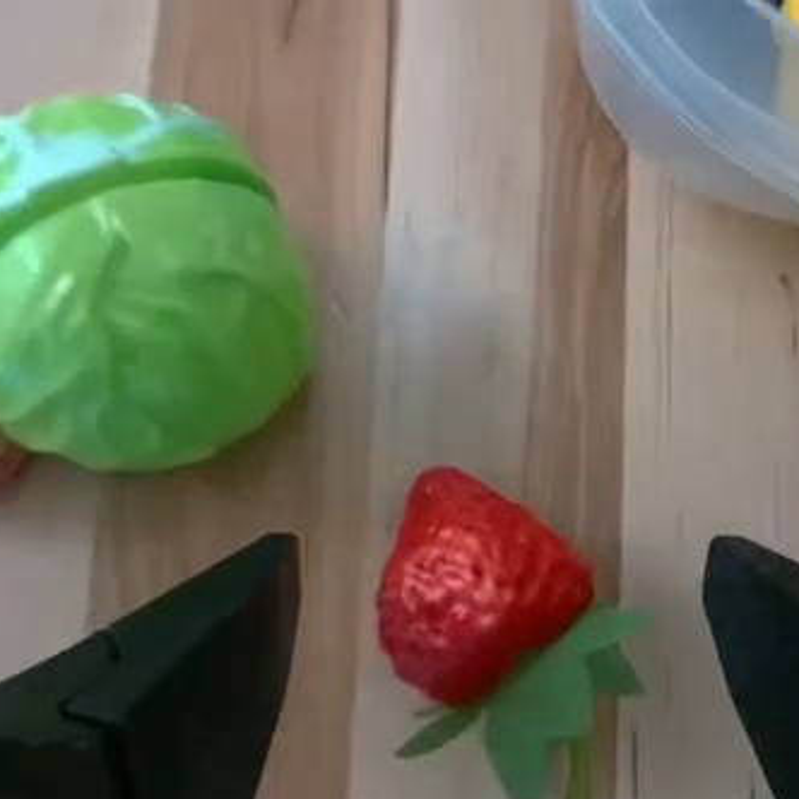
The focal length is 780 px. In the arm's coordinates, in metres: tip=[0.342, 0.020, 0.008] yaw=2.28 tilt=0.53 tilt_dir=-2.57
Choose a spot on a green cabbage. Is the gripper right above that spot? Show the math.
Green cabbage: at (119, 314)
Going straight down, the gripper lands at: (520, 576)
Gap right in the picture: about -0.050 m
Gap up in the picture: about 0.030 m
Picture right, in the arm's axes = (cos(yaw), sin(yaw)) = (cos(2.28), sin(2.28)) = (-0.651, 0.759)
Picture up, in the arm's axes = (-sin(yaw), cos(yaw)) = (-0.759, -0.651)
Move = gap right * picture right + gap up * picture up = -0.050 * (-0.651, 0.759) + 0.030 * (-0.759, -0.651) = (0.010, -0.057) m
Goal = tip + move = (0.342, 0.020) + (0.010, -0.057) = (0.352, -0.037) m
Length of the move = sqrt(0.010^2 + (-0.057)^2) = 0.058 m
Lined up (within 0.02 m)? 0.058 >= 0.02, so no
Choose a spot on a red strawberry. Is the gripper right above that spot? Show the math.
Red strawberry: at (480, 590)
Going straight down, the gripper lands at: (520, 576)
Gap right in the picture: about -0.007 m
Gap up in the picture: about -0.002 m
Picture right, in the arm's axes = (cos(yaw), sin(yaw)) = (cos(2.28), sin(2.28)) = (-0.651, 0.759)
Picture up, in the arm's axes = (-sin(yaw), cos(yaw)) = (-0.759, -0.651)
Move = gap right * picture right + gap up * picture up = -0.007 * (-0.651, 0.759) + (-0.002) * (-0.759, -0.651) = (0.006, -0.004) m
Goal = tip + move = (0.342, 0.020) + (0.006, -0.004) = (0.348, 0.016) m
Length of the move = sqrt(0.006^2 + (-0.004)^2) = 0.007 m
Lined up (within 0.02 m)? 0.007 < 0.02, so yes
